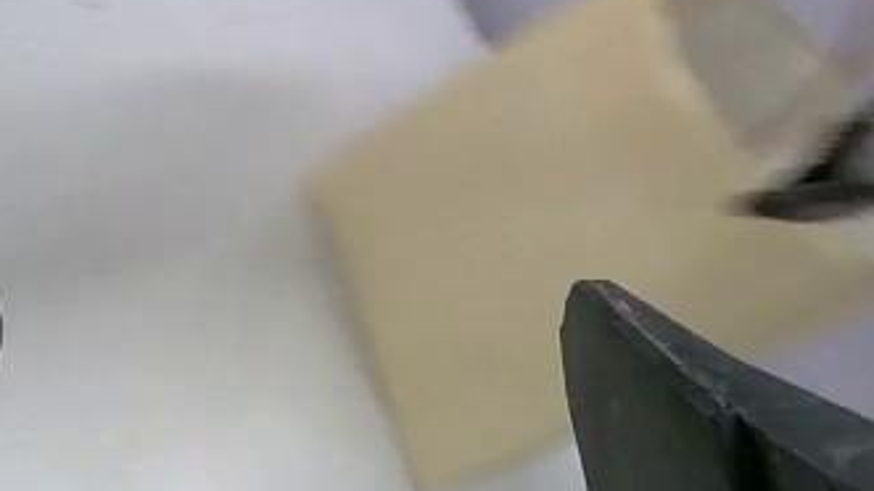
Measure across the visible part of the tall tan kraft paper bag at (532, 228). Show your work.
True span: about 31.4 cm
Edge pixels: (353, 305), (851, 93)
Apparent span = sqrt((851 - 353)^2 + (305 - 93)^2) = 541 px
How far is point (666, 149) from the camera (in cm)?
48.2
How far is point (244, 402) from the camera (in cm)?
54.2
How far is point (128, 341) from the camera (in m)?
0.512
